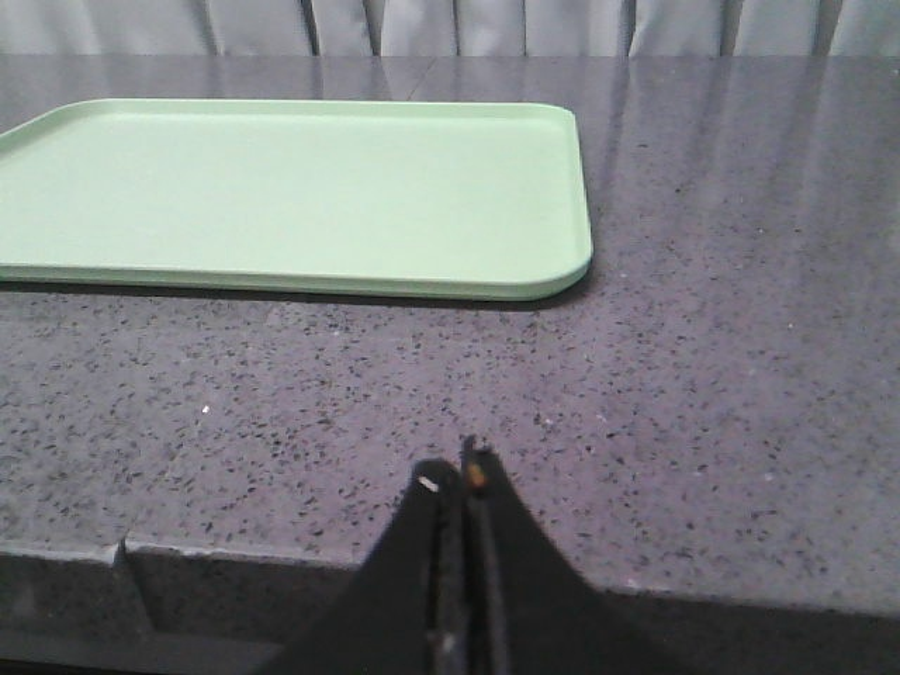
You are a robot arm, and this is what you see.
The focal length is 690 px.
which way to nudge the arm for the green tray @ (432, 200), left or right
(A) left
(B) right
Answer: A
How far back from the lens is the green tray?
(A) 0.38 metres
(B) 1.46 metres
(C) 0.74 metres
(D) 2.85 metres
Answer: A
